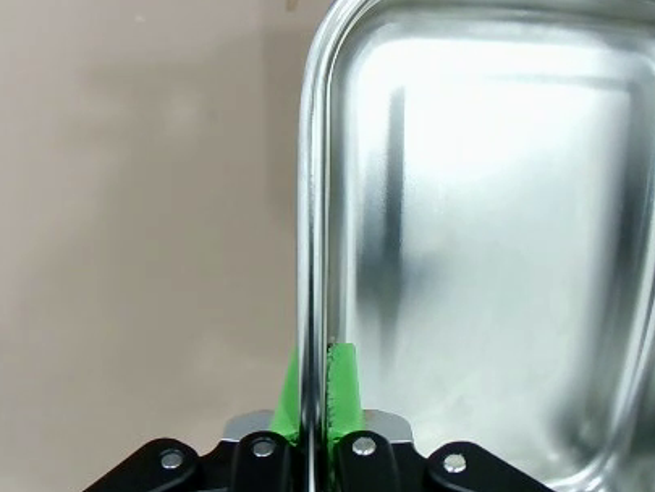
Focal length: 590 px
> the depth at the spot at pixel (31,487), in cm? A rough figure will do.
39
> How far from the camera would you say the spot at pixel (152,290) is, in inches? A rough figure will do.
14
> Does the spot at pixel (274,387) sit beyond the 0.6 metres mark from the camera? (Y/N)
N
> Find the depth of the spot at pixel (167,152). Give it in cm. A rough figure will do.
35
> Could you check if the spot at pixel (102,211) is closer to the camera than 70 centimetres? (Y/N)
Y
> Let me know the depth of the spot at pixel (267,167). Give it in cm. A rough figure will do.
35
